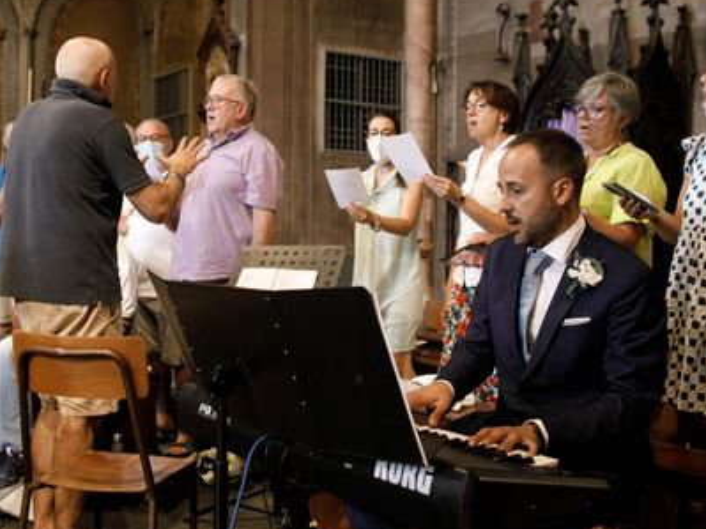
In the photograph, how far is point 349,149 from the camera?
9.60m

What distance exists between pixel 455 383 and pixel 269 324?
0.80m

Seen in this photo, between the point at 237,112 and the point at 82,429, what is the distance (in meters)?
1.69

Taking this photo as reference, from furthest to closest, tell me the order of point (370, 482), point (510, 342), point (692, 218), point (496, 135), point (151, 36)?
point (151, 36), point (496, 135), point (692, 218), point (510, 342), point (370, 482)

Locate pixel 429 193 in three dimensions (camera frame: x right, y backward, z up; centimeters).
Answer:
(73, -932, 68)

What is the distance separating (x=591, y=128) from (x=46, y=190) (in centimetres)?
196

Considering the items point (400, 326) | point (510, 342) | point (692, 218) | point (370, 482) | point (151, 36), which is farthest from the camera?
point (151, 36)

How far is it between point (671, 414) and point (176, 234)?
7.52 ft

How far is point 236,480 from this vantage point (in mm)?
4562

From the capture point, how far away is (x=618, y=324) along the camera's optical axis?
2352 millimetres

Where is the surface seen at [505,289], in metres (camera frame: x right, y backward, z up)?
(0.40, -2.57, -0.06)

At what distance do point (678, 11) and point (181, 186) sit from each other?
546 cm

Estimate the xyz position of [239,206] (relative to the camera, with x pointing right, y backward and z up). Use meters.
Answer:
(-0.52, -4.39, 0.27)

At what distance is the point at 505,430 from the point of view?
2111 millimetres

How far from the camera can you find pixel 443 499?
177 centimetres

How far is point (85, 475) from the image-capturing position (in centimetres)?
303

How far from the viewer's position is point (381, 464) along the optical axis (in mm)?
1933

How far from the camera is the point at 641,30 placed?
25.9ft

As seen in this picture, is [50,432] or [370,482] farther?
[50,432]

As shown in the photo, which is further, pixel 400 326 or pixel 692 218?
pixel 400 326

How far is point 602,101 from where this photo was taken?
358 centimetres

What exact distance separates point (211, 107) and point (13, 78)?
964 centimetres

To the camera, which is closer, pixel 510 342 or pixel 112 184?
pixel 510 342
